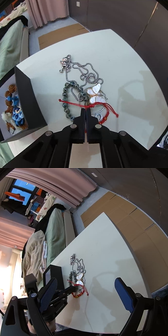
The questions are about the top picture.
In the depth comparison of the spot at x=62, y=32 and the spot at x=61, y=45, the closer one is the spot at x=61, y=45.
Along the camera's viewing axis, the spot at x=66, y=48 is 189 millimetres out.
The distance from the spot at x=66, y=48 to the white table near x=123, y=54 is 148 millimetres.
